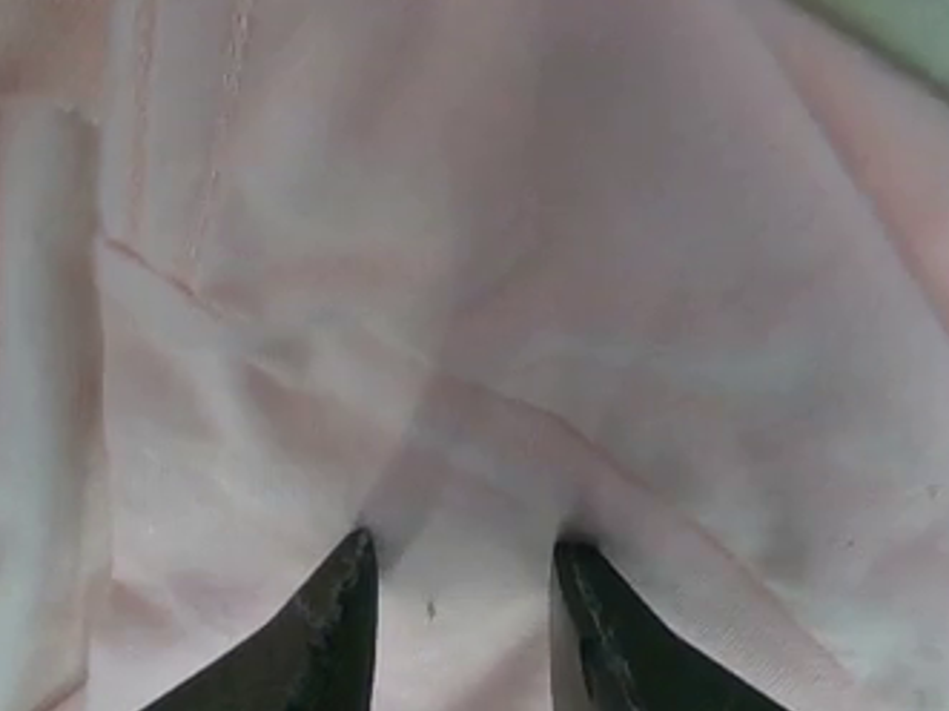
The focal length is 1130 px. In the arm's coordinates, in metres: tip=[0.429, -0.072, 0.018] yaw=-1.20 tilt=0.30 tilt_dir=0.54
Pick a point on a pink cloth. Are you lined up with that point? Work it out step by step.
Pink cloth: pixel (580, 161)
Where the gripper would land: (471, 561)
Offset right in the picture: about 0.011 m
Offset up in the picture: about 0.056 m
Picture right, in the arm's axes = (cos(yaw), sin(yaw)) = (cos(-1.20), sin(-1.20)) = (0.362, -0.932)
Picture up, in the arm's axes = (-sin(yaw), cos(yaw)) = (0.932, 0.362)
Move = offset right * picture right + offset up * picture up = 0.011 * (0.362, -0.932) + 0.056 * (0.932, 0.362) = (0.056, 0.010) m
Target = tip + move = (0.429, -0.072) + (0.056, 0.010) = (0.485, -0.062) m
Length of the move = sqrt(0.056^2 + 0.010^2) = 0.057 m
Lined up (within 0.02 m)? 0.057 >= 0.02, so no
